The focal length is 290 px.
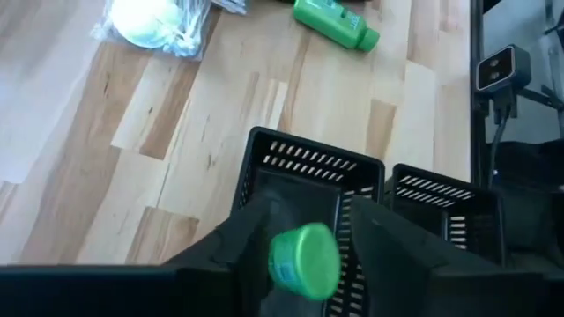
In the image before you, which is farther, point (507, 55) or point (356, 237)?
point (507, 55)

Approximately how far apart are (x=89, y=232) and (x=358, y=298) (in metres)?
0.218

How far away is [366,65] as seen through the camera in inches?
14.11

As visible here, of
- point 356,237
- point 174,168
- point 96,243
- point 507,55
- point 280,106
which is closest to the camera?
point 356,237

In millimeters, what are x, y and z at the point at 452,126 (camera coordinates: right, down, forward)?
(222, -45, 372)

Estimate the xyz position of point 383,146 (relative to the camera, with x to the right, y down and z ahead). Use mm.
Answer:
(116, -16, 330)

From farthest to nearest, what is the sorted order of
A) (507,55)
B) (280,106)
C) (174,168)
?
(507,55), (280,106), (174,168)

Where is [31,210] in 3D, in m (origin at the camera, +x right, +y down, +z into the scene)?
(-0.192, 0.038, 0.214)

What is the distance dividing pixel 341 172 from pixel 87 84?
0.797 ft

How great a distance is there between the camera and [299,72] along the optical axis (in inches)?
12.78

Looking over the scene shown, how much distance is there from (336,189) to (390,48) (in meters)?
0.220

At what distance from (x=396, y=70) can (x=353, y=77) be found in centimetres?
6.9

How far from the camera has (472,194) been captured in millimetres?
268

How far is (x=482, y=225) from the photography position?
0.881ft

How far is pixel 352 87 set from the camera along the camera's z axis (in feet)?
1.122

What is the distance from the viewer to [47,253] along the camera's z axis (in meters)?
0.209

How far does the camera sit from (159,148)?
0.255 m

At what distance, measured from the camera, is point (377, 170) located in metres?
0.246

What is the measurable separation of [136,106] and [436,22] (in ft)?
1.422

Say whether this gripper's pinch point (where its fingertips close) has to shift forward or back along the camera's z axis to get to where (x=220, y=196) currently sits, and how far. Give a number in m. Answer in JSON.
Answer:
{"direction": "forward", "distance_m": 0.150}

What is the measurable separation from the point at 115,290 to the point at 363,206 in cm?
7.2

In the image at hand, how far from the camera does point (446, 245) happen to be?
2.58 inches

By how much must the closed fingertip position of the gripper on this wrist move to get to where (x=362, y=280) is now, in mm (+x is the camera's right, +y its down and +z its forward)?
(53, 77, 117)

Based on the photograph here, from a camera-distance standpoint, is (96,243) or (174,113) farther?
(174,113)

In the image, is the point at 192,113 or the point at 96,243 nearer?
the point at 96,243

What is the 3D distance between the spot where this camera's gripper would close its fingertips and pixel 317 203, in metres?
0.176

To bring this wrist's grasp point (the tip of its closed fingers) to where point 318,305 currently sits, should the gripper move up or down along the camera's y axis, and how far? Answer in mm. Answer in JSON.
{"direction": "down", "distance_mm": 111}
